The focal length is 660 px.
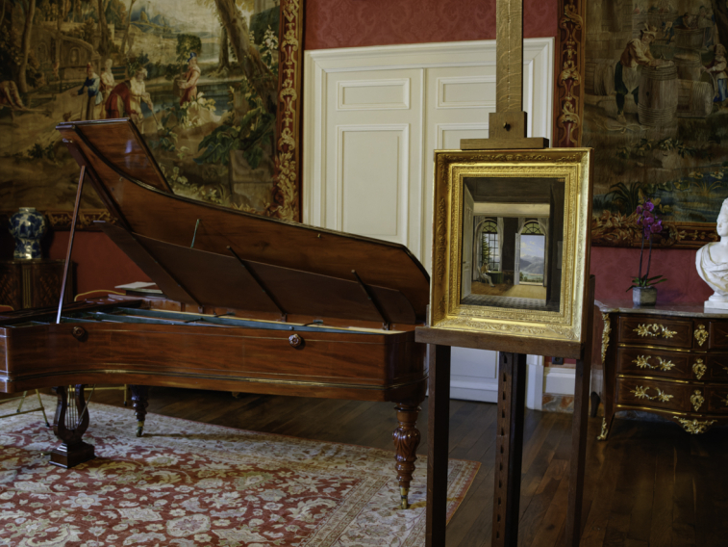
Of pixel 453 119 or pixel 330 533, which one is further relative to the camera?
pixel 453 119

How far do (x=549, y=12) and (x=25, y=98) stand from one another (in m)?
4.49

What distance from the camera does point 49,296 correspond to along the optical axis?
554cm

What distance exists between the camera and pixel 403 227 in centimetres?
522

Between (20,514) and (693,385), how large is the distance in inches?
147

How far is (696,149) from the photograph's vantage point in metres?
4.57

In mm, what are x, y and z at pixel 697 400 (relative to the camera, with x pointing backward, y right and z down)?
(-4065, 2001, 760)

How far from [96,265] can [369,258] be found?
149 inches

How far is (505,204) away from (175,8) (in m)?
4.54

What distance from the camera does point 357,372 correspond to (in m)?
2.90

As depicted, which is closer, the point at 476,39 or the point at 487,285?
the point at 487,285

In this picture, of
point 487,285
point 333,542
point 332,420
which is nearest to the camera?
point 487,285

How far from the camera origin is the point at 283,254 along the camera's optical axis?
10.4 feet

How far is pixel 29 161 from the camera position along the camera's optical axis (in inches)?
229

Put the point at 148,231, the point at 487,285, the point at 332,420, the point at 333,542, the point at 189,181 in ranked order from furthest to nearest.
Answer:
the point at 189,181 → the point at 332,420 → the point at 148,231 → the point at 333,542 → the point at 487,285

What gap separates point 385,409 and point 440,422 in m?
2.91

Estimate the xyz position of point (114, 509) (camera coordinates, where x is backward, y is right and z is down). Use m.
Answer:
(-3.00, -1.15, 1.09)

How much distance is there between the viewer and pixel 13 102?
5.80 metres

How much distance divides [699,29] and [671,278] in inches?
66.1

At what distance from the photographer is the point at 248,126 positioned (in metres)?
5.36

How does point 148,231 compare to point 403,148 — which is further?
point 403,148

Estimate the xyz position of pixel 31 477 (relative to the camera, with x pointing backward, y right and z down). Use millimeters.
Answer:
(-3360, -1735, 1060)

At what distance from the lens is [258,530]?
2852 mm
